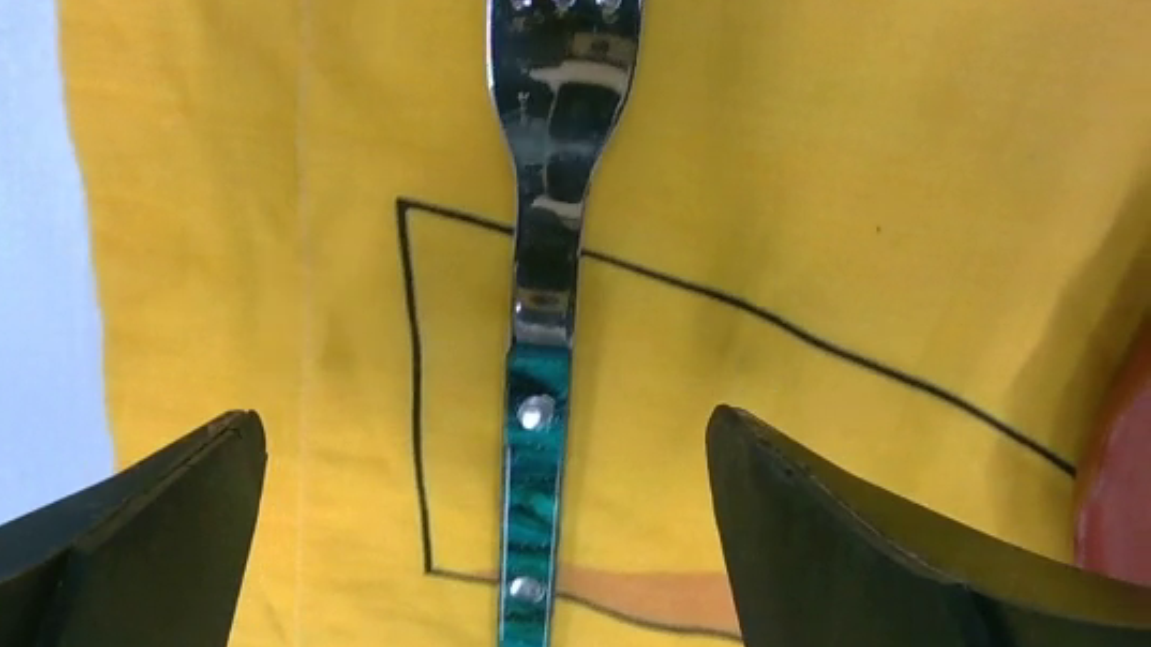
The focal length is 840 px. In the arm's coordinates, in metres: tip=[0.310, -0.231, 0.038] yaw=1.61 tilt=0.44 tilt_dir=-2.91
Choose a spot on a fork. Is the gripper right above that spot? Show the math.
Fork: pixel (562, 43)
Spot straight below the gripper: (490, 384)
Gap right in the picture ~ 0.013 m
Gap up in the picture ~ 0.065 m
Picture right, in the arm's axes = (cos(yaw), sin(yaw)) = (cos(1.61), sin(1.61)) = (-0.039, 0.999)
Picture up, in the arm's axes = (-sin(yaw), cos(yaw)) = (-0.999, -0.039)
Move = gap right * picture right + gap up * picture up = 0.013 * (-0.039, 0.999) + 0.065 * (-0.999, -0.039) = (-0.065, 0.010) m
New position = tip + move = (0.310, -0.231) + (-0.065, 0.010) = (0.245, -0.221) m
Distance to move = sqrt((-0.065)**2 + 0.010**2) = 0.066 m
Lined up (within 0.02 m)? 0.066 >= 0.02, so no
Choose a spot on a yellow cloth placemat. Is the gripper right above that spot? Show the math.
Yellow cloth placemat: pixel (867, 236)
Spot straight below the gripper: (490, 384)
Gap right in the picture ~ 0.064 m
Gap up in the picture ~ 0.033 m
Picture right, in the arm's axes = (cos(yaw), sin(yaw)) = (cos(1.61), sin(1.61)) = (-0.039, 0.999)
Picture up, in the arm's axes = (-sin(yaw), cos(yaw)) = (-0.999, -0.039)
Move = gap right * picture right + gap up * picture up = 0.064 * (-0.039, 0.999) + 0.033 * (-0.999, -0.039) = (-0.035, 0.063) m
New position = tip + move = (0.310, -0.231) + (-0.035, 0.063) = (0.275, -0.168) m
Distance to move = sqrt((-0.035)**2 + 0.063**2) = 0.072 m
Lined up (within 0.02 m)? 0.072 >= 0.02, so no
